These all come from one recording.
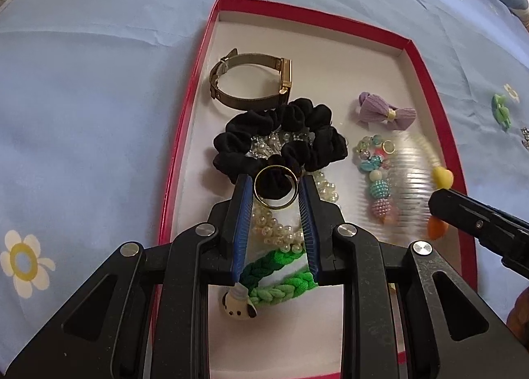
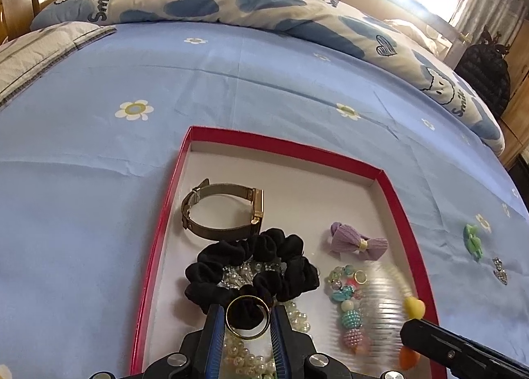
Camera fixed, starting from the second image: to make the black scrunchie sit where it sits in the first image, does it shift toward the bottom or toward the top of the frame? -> Toward the top.
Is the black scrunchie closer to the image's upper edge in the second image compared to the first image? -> No.
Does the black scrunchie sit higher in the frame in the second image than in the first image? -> No.
